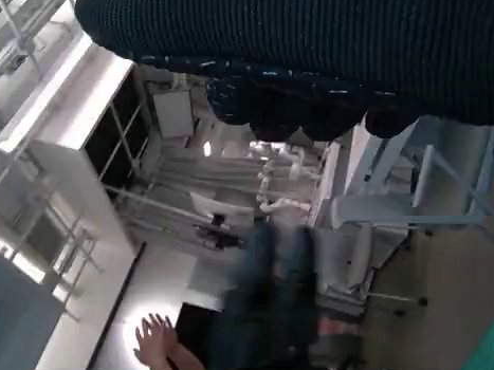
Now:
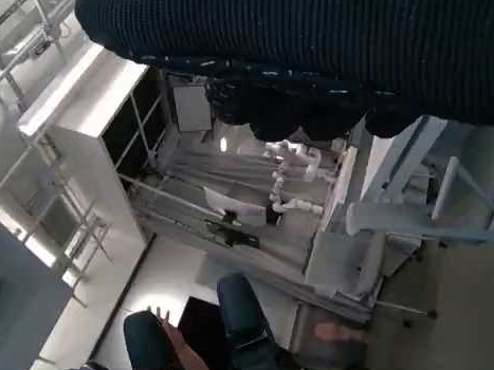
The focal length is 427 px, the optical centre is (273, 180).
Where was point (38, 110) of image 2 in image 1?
[17, 125]
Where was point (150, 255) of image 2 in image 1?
[141, 264]
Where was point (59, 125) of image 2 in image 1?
[40, 139]
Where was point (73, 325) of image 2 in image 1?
[67, 340]
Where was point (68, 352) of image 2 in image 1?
[62, 367]
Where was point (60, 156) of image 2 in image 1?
[43, 171]
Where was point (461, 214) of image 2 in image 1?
[441, 200]
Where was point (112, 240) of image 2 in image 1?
[101, 252]
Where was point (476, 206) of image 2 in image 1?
[455, 192]
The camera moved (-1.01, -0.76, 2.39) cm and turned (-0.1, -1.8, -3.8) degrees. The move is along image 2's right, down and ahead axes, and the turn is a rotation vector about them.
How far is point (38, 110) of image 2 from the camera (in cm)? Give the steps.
Match in image 1: (17, 125)
Lens distortion: small
Corrected for the turn = (17, 125) rotated by (0.1, 1.8, 3.8) degrees = (39, 109)
Shift in x = 39 − 38 = 1 px, too small to triangulate
Depth by eye ≈ 268.9 cm
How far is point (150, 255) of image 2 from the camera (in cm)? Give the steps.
Match in image 1: (141, 264)
Lens distortion: small
Corrected for the turn = (141, 264) rotated by (0.1, 1.8, 3.8) degrees = (150, 254)
Shift in y = 254 − 255 = -1 px, too small to triangulate
Depth by eye ≈ 449.7 cm
